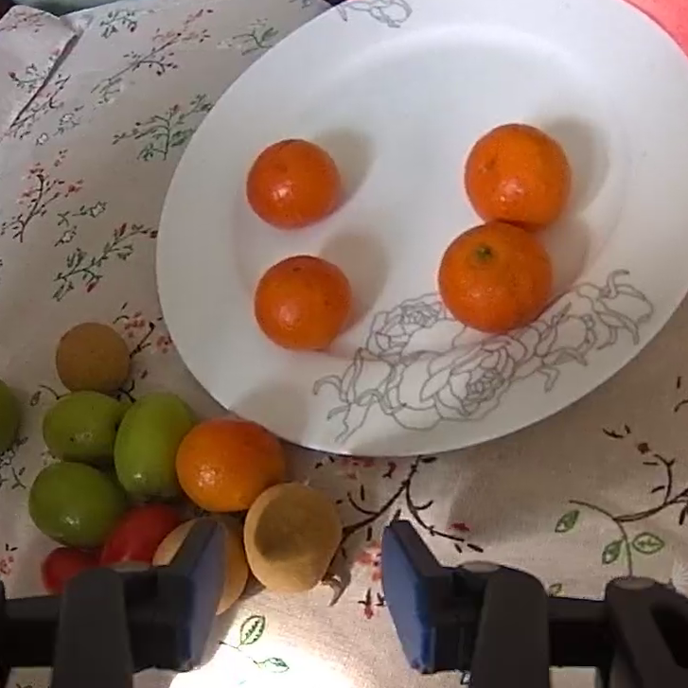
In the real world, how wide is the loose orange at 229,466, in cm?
3.2cm.

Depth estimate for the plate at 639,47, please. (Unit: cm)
20.5cm.

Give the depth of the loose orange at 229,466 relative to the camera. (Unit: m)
0.195m.

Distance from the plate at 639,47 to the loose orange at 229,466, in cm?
19.5cm.

